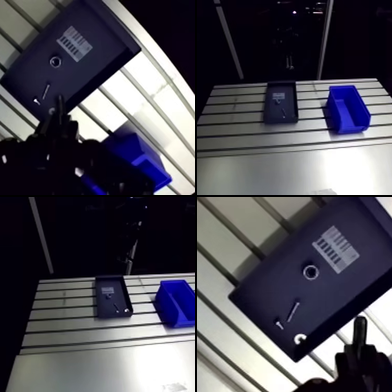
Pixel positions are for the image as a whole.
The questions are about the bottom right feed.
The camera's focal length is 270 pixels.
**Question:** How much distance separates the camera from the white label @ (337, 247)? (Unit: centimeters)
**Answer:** 30.9 centimeters.

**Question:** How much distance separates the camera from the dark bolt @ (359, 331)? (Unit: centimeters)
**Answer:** 17.4 centimeters.

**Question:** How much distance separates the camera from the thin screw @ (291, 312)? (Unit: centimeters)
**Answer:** 34.0 centimeters.

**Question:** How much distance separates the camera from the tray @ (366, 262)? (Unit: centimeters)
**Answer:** 31.7 centimeters.

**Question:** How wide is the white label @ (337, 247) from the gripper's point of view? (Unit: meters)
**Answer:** 0.050 meters.

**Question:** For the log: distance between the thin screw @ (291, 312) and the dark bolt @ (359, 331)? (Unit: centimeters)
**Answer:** 17.8 centimeters.

